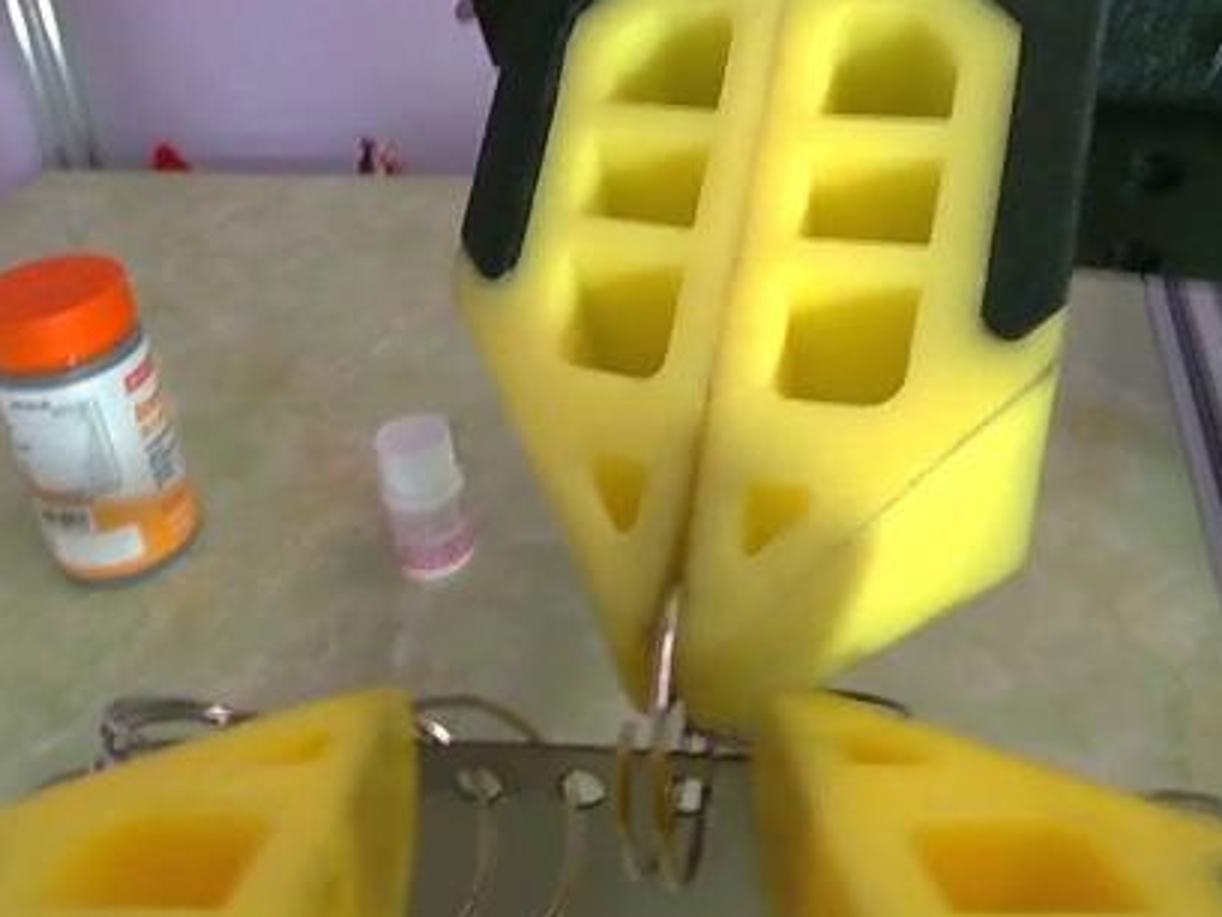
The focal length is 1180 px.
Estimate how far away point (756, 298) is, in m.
0.095
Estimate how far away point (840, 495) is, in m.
0.089
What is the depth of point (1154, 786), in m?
0.303
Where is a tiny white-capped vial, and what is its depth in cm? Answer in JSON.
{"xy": [420, 495], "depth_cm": 39.2}
